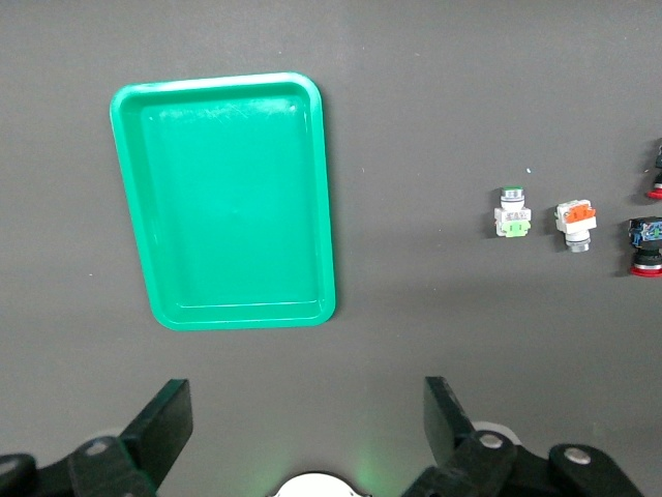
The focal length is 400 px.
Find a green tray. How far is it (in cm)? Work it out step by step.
Pixel: (221, 154)
Edges: (213, 79), (232, 329)
Size in pixels = √((232 − 213)² + (329 − 79)²) = 251 px
Actual size ≈ 33.8 cm
Distance from the camera = focal length × actual size / size in pixels = 400 × 33.8 / 251 = 53.9 cm
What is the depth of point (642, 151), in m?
0.508
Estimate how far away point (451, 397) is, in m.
0.132
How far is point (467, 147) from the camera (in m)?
0.516
